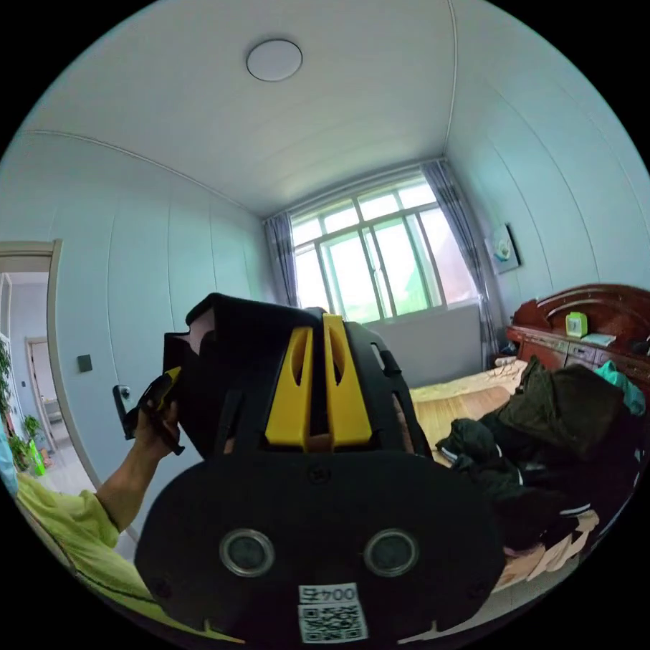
Q1. Work out whether the surface at 176,244 or the surface at 380,288 is the more distant one. Use a full sentence.
A1. Seen from the camera, of the surface at 176,244 and the surface at 380,288 the further one is the surface at 380,288.

Q2. For the surface at 194,163 and the surface at 396,165, which is farther from the camera? Use a full sentence.
A2. In this photo, of the surface at 194,163 and the surface at 396,165, the more distant one is the surface at 396,165.

Q3. The surface at 327,178 — depth? Use a full sentence.
A3. The distance from the camera to the surface at 327,178 is 2.47 m.

Q4. Compute the norm of the vector from the surface at 355,170 to the surface at 327,178. Use a full sentence.
A4. The 3D distance between the surface at 355,170 and the surface at 327,178 comes to 0.43 m.

Q5. At what distance from the camera does the surface at 355,162 appear? Use a full sentence.
A5. The picture puts the surface at 355,162 at a depth of 2.18 m.

